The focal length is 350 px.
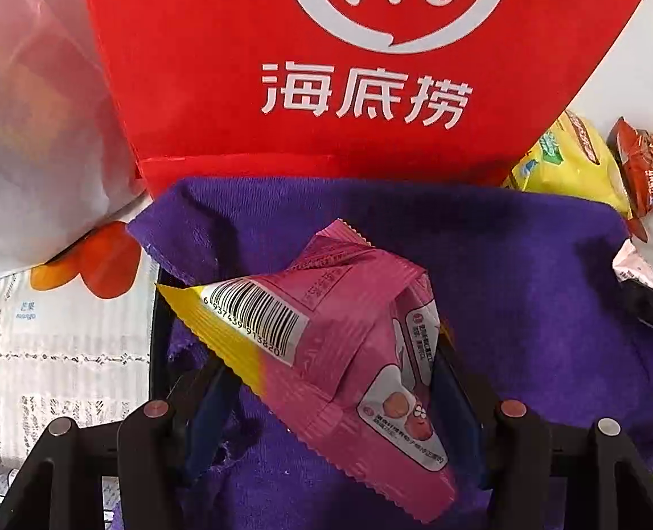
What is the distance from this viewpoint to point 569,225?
0.705ft

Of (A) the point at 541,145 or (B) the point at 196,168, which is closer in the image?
(B) the point at 196,168

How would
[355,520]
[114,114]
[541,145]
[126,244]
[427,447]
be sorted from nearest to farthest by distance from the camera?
[427,447], [355,520], [114,114], [126,244], [541,145]

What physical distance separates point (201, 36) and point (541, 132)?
178 mm

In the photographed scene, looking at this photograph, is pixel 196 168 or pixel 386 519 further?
pixel 196 168

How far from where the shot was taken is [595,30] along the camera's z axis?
96mm

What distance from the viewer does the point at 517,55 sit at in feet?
0.383

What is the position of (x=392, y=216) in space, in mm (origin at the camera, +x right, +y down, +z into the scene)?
(37, -27, 194)

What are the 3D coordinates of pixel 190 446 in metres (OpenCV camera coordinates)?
(-0.031, 0.041, 0.067)

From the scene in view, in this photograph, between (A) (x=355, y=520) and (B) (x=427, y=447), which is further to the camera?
(A) (x=355, y=520)

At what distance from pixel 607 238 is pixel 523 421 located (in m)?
0.236

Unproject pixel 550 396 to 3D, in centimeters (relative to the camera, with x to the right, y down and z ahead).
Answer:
(13.5, 8.1, 17.1)

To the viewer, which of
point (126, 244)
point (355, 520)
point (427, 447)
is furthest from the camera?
point (126, 244)

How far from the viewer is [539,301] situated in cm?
19.9

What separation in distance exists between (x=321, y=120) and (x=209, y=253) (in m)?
0.081

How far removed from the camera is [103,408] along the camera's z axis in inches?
5.50

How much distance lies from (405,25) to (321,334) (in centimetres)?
11.4

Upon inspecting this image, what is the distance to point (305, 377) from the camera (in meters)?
0.083

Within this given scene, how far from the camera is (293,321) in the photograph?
8.7cm

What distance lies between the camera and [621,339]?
0.187 metres

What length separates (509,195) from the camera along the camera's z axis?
0.199 meters

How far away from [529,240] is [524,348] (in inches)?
3.05

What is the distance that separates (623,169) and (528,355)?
33.9 centimetres
